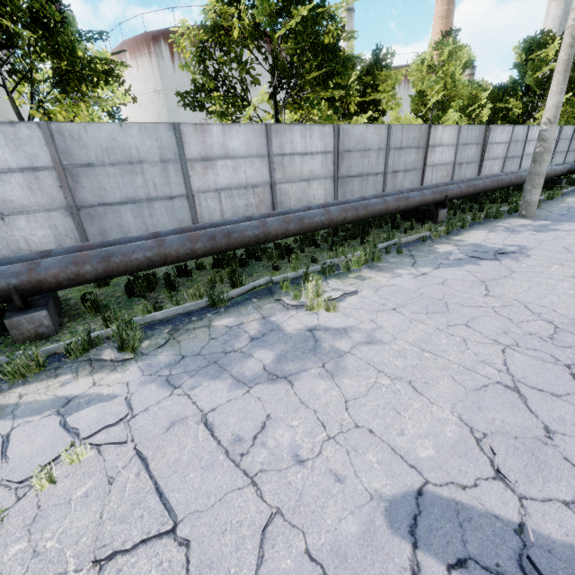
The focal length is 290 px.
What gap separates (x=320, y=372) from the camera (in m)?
3.72

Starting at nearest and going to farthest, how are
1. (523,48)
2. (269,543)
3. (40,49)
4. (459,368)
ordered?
(269,543), (459,368), (40,49), (523,48)

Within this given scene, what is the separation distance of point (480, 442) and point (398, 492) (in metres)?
0.99

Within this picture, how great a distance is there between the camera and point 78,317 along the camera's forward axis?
5.71 meters

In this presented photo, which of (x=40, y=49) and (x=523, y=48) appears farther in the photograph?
(x=523, y=48)

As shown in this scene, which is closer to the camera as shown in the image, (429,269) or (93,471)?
(93,471)

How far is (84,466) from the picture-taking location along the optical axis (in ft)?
8.95

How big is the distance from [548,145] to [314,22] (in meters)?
8.94

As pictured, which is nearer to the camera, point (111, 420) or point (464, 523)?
point (464, 523)

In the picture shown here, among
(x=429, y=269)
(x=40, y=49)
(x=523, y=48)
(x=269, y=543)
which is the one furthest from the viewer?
(x=523, y=48)

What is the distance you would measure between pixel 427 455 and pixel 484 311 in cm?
324

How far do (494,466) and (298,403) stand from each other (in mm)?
1840

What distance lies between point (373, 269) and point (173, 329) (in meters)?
4.70

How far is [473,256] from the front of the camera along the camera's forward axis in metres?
7.28

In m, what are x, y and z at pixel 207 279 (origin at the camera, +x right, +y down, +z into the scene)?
(-2.00, -0.19, 7.16)

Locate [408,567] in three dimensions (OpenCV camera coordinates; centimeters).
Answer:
(80, 185, 190)

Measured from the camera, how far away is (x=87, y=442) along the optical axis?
9.63 feet

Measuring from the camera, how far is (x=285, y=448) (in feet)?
9.04

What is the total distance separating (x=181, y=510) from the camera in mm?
2279

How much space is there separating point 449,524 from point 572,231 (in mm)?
10659

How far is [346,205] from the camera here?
27.4 ft

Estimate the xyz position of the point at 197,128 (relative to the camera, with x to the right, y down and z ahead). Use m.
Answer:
(-2.56, -4.52, 8.14)

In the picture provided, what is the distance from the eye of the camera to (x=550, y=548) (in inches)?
74.8
